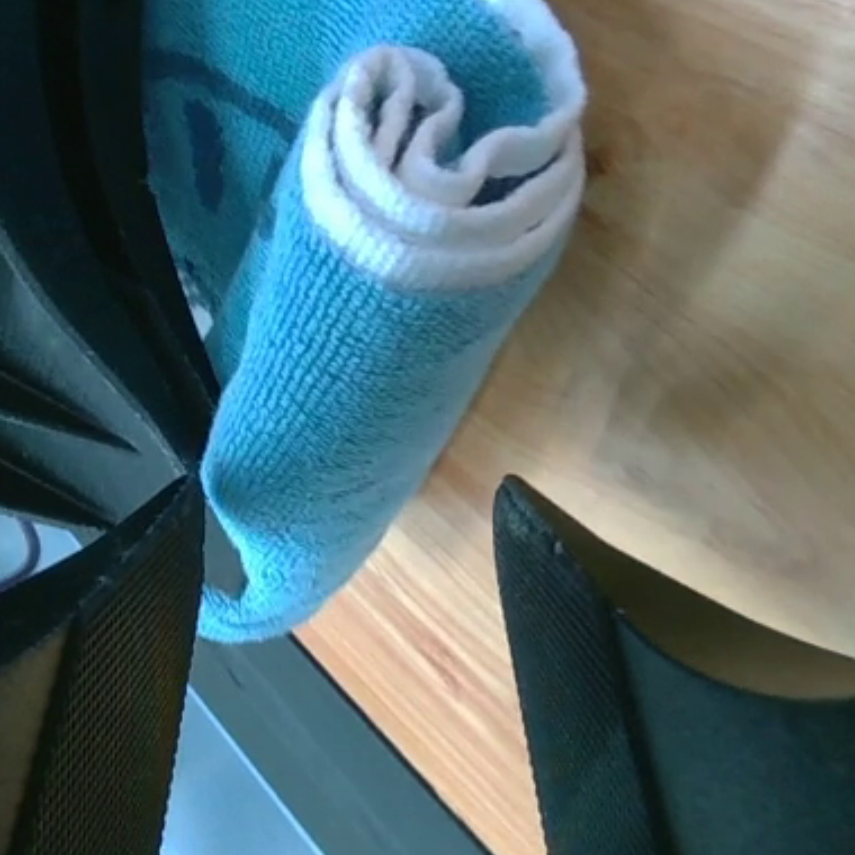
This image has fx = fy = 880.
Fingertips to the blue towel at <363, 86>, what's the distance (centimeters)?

It measures 7.2 cm.

